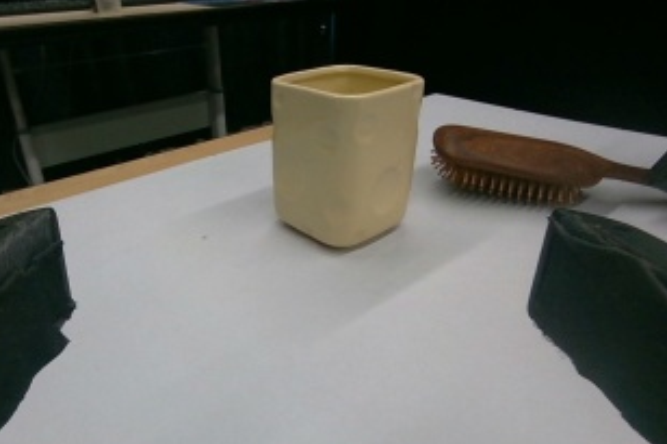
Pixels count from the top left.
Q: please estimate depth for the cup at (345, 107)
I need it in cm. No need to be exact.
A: Maybe 28 cm.
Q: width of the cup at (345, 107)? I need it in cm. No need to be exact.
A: Approximately 10 cm.
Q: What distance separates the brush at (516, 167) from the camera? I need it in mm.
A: Looks like 380 mm.
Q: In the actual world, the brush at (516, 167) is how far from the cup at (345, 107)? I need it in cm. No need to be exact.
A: Roughly 19 cm in a straight line.
